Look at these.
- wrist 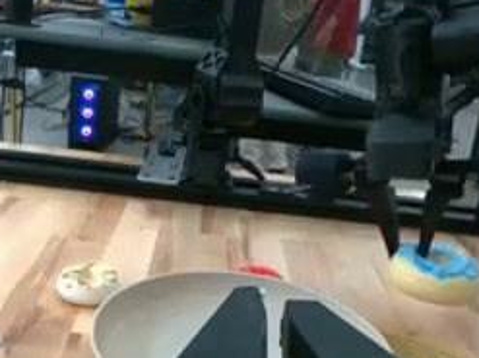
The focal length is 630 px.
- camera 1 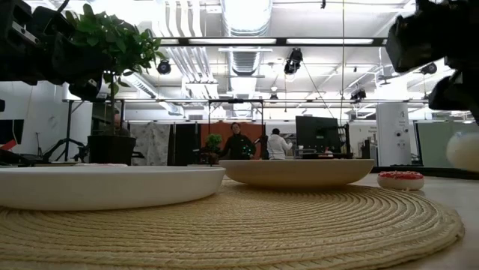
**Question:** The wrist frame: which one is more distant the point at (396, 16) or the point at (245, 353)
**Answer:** point at (396, 16)

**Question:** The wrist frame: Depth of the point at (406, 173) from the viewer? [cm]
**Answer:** 49.0

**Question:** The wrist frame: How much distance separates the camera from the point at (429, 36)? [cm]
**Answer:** 45.9

